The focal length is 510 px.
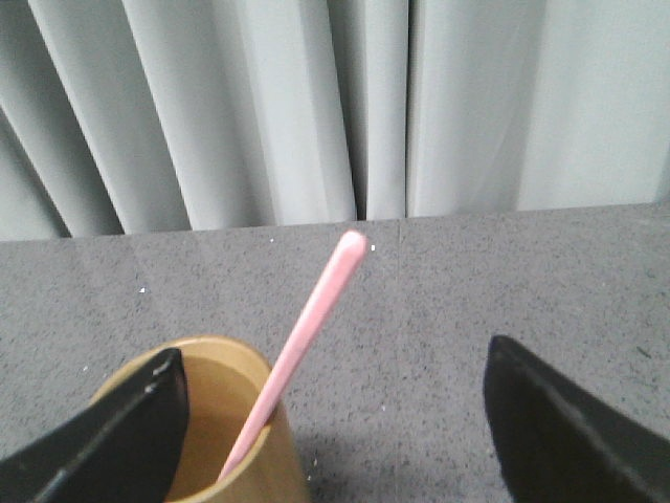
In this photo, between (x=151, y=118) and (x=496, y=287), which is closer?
(x=496, y=287)

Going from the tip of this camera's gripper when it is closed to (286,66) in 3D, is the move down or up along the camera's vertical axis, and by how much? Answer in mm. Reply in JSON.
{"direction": "up", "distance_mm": 187}

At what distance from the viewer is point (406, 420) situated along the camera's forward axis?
332 millimetres

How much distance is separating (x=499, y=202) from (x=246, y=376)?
1.332ft

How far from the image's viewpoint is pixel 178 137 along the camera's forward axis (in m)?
0.51

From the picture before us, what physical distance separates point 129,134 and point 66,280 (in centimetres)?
16.5

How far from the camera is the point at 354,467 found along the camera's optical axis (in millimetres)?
309

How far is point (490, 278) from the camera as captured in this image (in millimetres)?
440

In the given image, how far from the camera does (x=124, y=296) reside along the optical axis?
497 mm

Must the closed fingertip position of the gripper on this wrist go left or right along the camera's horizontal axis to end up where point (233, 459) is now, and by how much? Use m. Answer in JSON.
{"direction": "left", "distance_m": 0.038}

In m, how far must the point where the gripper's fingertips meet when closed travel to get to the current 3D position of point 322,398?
0.25

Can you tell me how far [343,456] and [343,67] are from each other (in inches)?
13.14

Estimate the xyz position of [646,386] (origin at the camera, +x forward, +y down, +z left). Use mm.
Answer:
(327, 92, -195)

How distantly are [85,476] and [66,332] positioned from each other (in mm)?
446

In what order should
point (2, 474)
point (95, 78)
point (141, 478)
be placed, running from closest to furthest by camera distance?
point (2, 474), point (141, 478), point (95, 78)

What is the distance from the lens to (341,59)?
0.47 metres

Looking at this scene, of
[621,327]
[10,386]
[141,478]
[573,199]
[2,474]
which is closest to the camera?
[2,474]

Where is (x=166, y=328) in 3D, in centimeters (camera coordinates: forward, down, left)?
(44.5, 7.6, 14.9)

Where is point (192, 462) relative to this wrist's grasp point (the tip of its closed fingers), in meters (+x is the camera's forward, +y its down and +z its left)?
(0.137, 0.077, 0.073)

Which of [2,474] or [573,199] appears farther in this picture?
[573,199]

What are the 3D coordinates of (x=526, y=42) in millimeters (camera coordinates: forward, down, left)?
(453, -173, -164)

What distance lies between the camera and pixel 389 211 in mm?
538

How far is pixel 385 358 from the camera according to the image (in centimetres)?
38.0

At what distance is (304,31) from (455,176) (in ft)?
0.66

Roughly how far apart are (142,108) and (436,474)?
43.4 centimetres

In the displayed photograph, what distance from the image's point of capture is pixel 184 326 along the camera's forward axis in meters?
0.45
